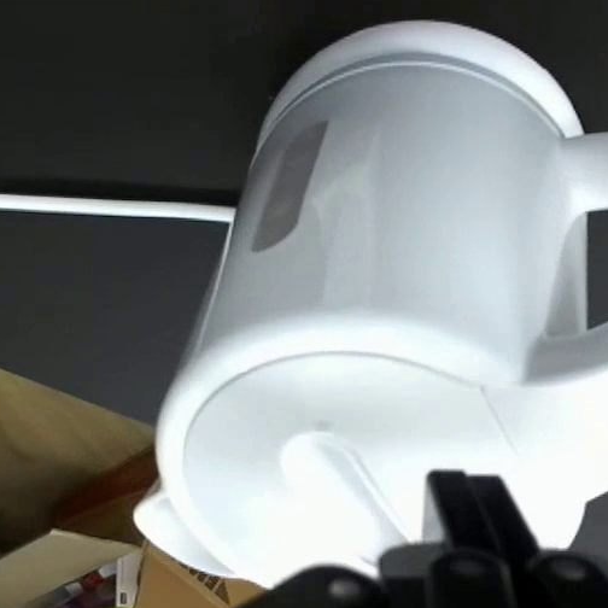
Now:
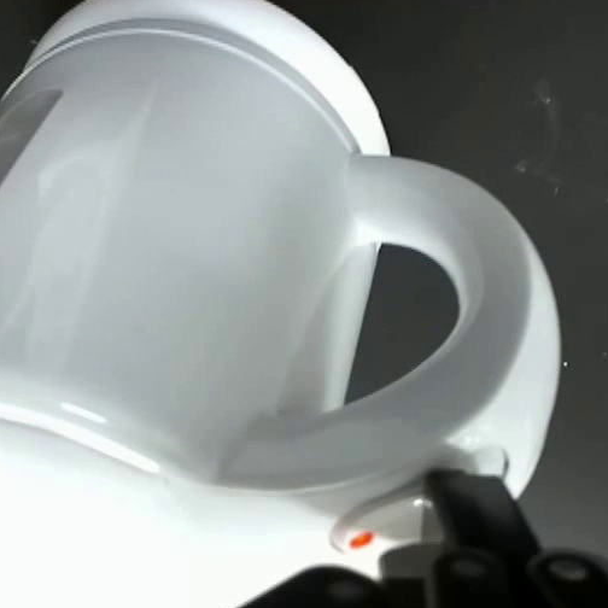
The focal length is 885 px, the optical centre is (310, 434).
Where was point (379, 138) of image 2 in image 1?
[575, 124]
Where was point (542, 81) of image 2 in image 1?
out of view
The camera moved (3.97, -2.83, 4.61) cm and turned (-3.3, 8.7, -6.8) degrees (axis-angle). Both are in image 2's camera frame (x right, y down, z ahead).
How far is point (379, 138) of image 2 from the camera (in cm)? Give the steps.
Match in image 1: (575, 124)
Lens distortion: small
Corrected for the turn = (575, 124) rotated by (3.3, -8.7, 6.8) degrees = (475, 104)
Parallax in x = 475 − 379 = 96 px
Pixels from centre = 475 − 310 = 165 px
Depth = (focal length × move right − pixels from centre × move ahead) / parallax = (885 × 3.97 − 165 × 4.61) / 96 = (3513.45 − 760.65) / 96 = 2752.8 / 96 = 28.7 cm
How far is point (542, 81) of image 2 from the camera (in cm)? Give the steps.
Match in image 1: out of view, so can't triangulate
Depth by eye ≈ 27.9 cm
